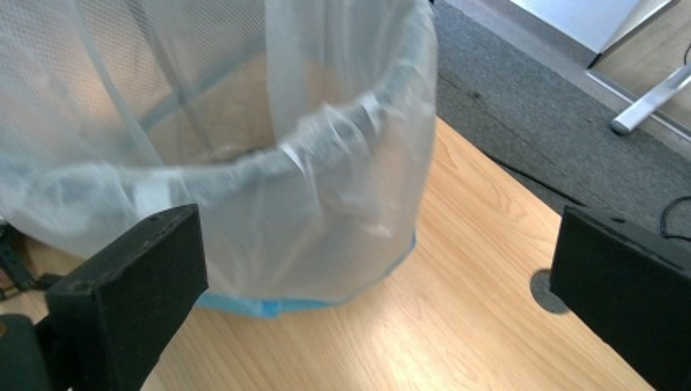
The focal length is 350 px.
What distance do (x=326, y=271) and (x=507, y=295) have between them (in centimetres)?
27.4

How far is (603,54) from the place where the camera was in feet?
4.66

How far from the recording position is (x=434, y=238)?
15.97 inches

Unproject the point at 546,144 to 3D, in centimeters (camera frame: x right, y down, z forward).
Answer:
(71.8, -18.5, 124.5)

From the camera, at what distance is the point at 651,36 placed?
5.071 feet

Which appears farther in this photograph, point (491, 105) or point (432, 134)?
point (491, 105)

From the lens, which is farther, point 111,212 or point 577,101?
point 577,101

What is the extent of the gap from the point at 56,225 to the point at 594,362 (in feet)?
1.44

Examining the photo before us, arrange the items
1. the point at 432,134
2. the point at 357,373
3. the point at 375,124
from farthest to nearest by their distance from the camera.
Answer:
the point at 357,373
the point at 432,134
the point at 375,124

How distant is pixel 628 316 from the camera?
7.1 centimetres

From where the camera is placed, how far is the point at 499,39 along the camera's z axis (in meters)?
1.52

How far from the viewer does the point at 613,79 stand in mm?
1414

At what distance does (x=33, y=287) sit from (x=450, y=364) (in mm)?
408

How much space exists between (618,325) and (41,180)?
176 mm

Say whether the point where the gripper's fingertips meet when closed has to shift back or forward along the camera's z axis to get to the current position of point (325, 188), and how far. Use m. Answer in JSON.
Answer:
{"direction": "forward", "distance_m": 0.024}

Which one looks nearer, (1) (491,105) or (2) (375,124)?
(2) (375,124)

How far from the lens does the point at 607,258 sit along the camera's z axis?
75 mm

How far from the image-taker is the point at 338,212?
0.491 feet

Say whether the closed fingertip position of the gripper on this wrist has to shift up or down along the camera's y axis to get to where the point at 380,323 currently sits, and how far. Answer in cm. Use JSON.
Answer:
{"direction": "down", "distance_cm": 12.1}

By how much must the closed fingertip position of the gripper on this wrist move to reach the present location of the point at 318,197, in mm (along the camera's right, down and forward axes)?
(-19, -8, 26)

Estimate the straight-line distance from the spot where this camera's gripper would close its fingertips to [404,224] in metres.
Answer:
0.07

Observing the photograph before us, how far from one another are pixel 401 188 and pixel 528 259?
0.30 m

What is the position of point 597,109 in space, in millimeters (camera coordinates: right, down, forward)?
(961, -328, 1330)

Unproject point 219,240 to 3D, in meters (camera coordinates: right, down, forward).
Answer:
(-0.047, 0.017, 0.133)

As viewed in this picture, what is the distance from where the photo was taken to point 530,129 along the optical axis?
127.7cm

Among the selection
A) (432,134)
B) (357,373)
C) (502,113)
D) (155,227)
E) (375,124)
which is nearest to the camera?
(155,227)

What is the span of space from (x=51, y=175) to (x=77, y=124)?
0.14m
